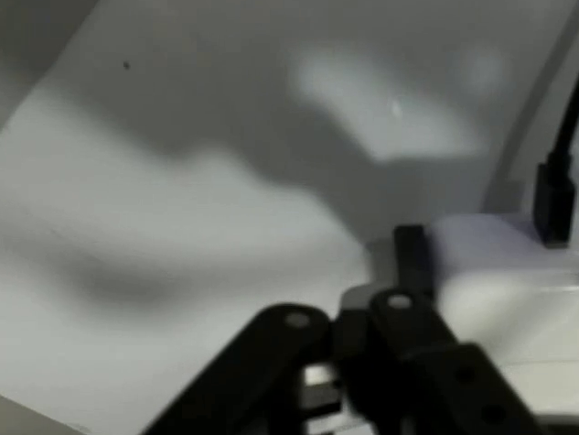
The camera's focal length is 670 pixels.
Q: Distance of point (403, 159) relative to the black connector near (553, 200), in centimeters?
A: I'd say 4.3 centimeters.
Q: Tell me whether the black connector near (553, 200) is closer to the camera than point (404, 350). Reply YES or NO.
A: NO
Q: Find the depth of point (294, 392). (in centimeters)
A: 10.7 centimeters, roughly.
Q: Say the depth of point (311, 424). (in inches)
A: It's roughly 4.7 inches from the lens.
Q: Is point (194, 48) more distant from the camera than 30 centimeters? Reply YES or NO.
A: NO
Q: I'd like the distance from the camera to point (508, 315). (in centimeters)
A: It's 14.6 centimeters away.
